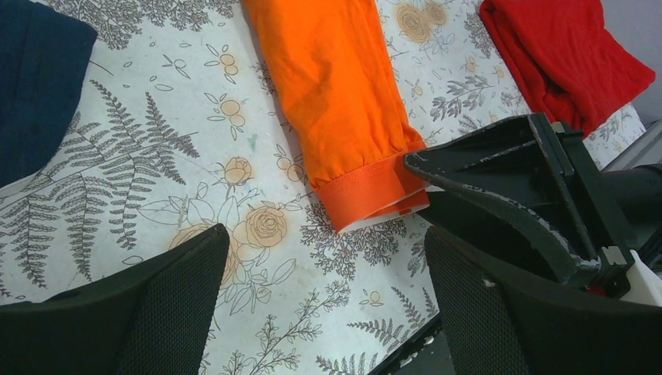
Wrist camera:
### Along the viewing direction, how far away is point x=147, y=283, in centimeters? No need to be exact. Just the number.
9

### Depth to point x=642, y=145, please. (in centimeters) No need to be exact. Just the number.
49

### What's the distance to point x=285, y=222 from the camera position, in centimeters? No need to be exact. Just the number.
22

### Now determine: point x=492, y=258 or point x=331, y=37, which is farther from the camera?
point x=331, y=37

